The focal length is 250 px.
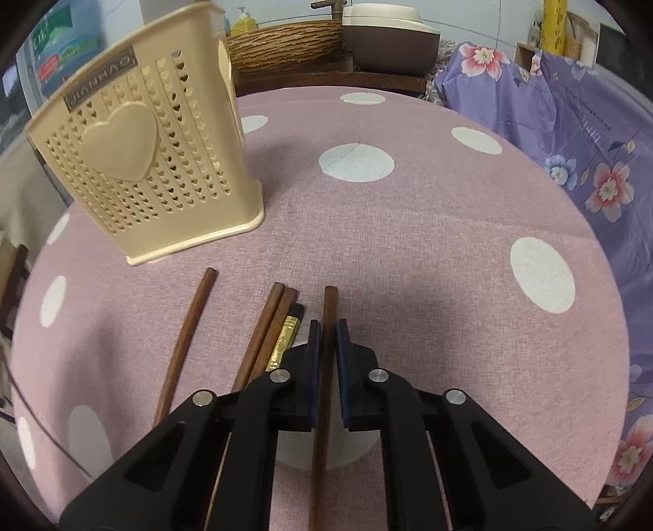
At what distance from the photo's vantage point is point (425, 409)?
2.60 inches

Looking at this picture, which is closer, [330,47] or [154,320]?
[154,320]

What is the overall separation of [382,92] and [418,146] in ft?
0.659

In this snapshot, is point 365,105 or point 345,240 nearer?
point 345,240

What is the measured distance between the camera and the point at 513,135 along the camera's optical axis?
0.408 m

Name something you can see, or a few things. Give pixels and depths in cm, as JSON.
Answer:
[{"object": "counter", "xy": [429, 253], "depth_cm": 15.3}, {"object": "holder", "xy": [143, 163], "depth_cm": 10.7}]

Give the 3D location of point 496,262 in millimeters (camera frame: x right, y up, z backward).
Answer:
(116, 1, -145)

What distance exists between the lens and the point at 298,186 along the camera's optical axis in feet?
0.658

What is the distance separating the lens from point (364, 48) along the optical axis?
39.8 centimetres

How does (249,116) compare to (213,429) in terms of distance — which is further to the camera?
(249,116)

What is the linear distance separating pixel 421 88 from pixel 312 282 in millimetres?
571

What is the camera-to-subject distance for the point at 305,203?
0.187 metres

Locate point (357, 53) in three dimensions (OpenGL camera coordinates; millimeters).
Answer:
(69, 480, -422)

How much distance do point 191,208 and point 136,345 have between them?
0.333 feet

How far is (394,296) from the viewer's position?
13.7 centimetres

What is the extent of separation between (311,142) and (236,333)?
0.204 m

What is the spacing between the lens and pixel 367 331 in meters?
0.127

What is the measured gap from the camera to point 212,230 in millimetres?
168
